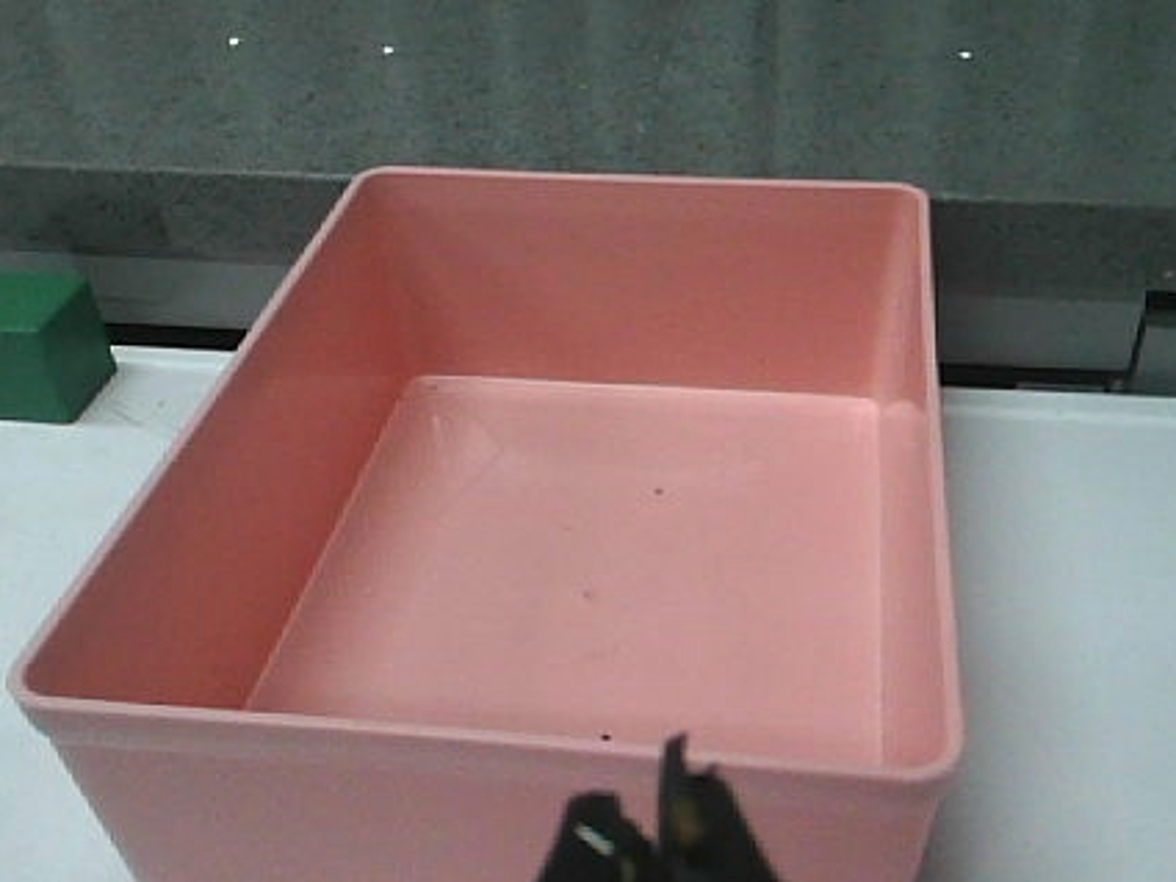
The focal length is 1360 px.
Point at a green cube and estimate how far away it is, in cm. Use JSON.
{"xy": [31, 346], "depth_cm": 59.3}
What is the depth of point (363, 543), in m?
0.542
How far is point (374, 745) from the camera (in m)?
0.335
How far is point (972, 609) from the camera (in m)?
0.508
